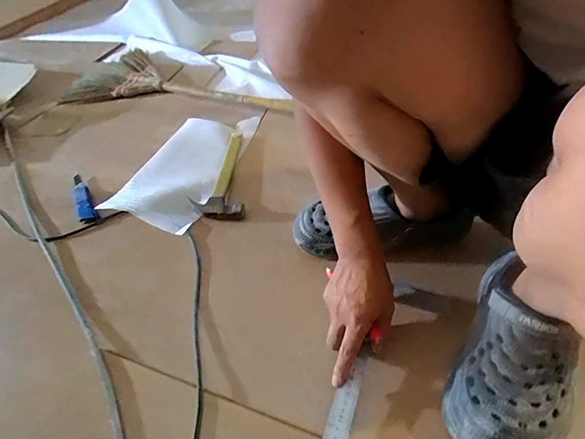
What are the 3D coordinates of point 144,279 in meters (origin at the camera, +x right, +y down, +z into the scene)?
(-0.258, 0.106, 0.598)

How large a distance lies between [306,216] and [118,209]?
39.6 cm

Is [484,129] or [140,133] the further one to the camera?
[140,133]

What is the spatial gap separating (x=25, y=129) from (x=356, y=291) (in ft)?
3.210

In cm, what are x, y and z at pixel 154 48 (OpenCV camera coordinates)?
(-48.3, -60.2, 120.4)

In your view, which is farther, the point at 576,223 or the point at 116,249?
the point at 116,249

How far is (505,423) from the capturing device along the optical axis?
14.16 inches

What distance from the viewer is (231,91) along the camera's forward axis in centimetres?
101.9

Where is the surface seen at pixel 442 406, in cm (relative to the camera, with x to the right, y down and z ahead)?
(18.5, 23.0, 42.1)

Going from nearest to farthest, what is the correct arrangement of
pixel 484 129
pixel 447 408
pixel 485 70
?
pixel 485 70 < pixel 484 129 < pixel 447 408

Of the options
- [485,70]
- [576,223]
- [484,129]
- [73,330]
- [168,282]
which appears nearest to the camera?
[576,223]

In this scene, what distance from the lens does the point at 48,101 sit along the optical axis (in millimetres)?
1026

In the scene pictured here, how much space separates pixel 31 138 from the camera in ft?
2.929

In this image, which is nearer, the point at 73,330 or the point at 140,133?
the point at 73,330

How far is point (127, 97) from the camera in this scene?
1.037m

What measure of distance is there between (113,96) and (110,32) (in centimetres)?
53.5

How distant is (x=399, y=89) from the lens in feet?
0.813

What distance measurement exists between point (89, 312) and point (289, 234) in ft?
1.170

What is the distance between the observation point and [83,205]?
28.03 inches

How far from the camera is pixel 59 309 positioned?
0.546 meters

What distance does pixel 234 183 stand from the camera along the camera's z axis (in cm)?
73.6

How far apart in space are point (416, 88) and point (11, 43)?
1.589 m

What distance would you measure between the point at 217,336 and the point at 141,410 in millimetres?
132
